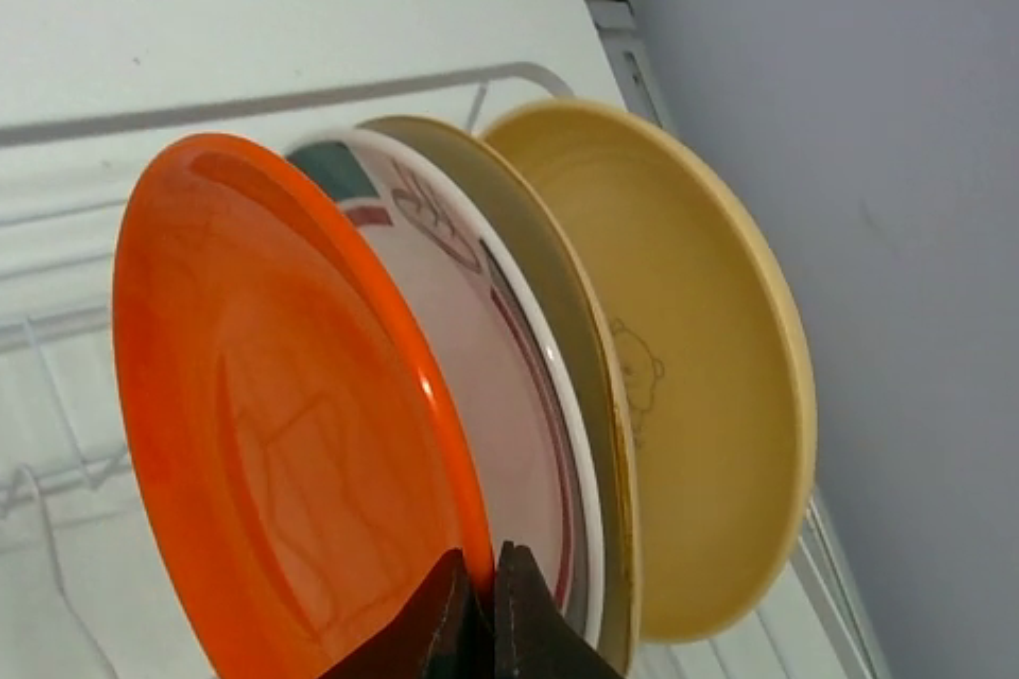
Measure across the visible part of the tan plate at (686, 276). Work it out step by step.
Actual size ≈ 15.8 cm
Edges: (604, 106), (759, 600)
Apparent size = √((759 - 604)² + (600 - 106)²) = 518 px
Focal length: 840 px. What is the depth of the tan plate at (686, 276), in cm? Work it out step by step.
Depth = focal length · actual size / apparent size = 840 · 15.8 / 518 = 25.6 cm
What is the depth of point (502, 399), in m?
0.23
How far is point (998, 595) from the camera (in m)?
0.44
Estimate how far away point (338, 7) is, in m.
0.46
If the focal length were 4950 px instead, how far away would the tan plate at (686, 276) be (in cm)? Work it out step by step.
Depth = focal length · actual size / apparent size = 4950 · 15.8 / 518 = 151.0 cm
